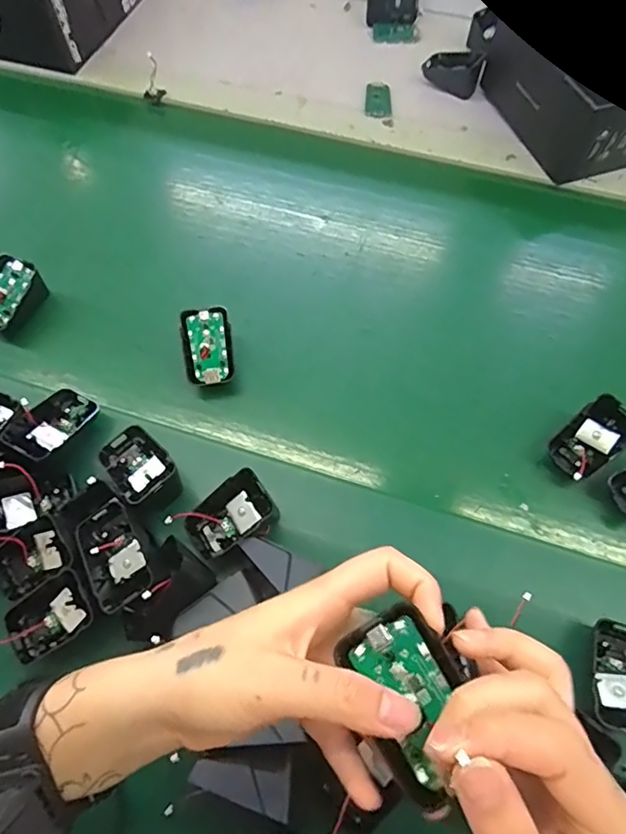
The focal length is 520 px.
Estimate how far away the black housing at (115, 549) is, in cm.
36.2
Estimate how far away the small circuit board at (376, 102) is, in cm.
62.9
